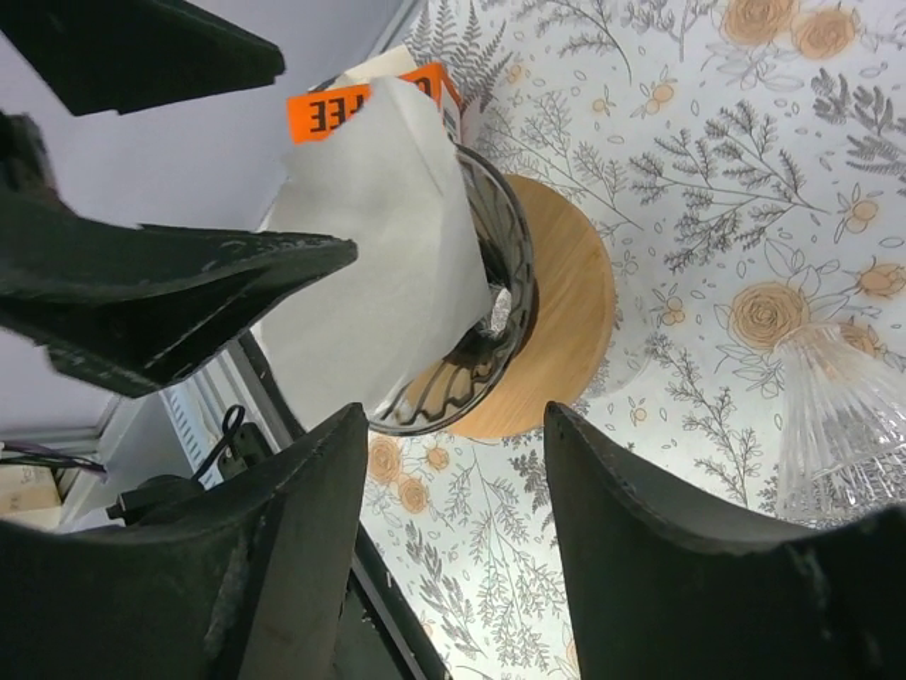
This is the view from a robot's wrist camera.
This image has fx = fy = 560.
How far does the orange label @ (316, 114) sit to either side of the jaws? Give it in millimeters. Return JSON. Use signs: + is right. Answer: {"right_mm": -105}
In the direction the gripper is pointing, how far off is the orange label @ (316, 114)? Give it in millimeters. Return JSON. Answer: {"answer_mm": 323}
